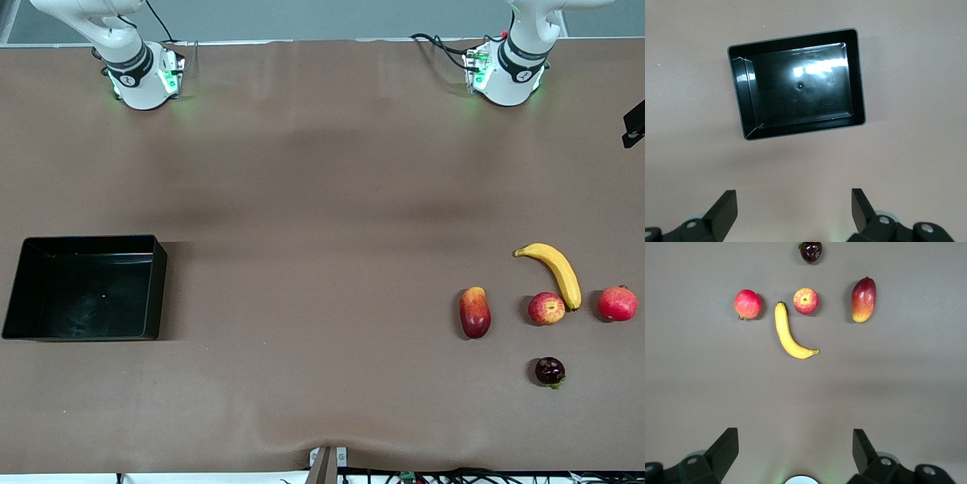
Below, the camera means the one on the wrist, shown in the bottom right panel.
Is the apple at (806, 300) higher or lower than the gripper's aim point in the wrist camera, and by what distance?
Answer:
Up 0.205 m
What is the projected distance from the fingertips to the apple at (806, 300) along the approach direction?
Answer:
About 0.388 m
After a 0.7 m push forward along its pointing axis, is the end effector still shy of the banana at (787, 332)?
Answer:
No
